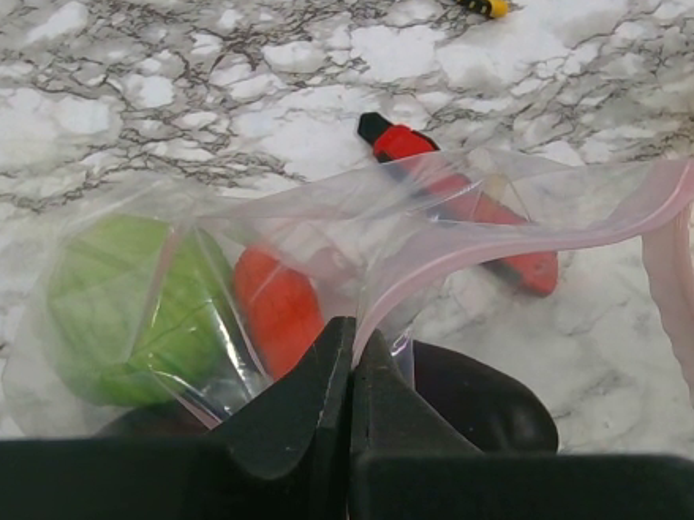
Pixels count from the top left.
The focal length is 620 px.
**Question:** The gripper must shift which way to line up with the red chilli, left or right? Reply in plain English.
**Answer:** Left!

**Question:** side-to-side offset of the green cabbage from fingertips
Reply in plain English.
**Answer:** 10.6 centimeters left or so.

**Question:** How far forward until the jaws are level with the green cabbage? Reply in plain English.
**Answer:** Roughly 8.1 centimeters ahead of the tips.

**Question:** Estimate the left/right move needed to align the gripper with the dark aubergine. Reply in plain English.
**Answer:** My estimate is 4.7 centimeters right.

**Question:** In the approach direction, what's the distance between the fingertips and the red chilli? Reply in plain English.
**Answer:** I'd say 8.4 centimeters.

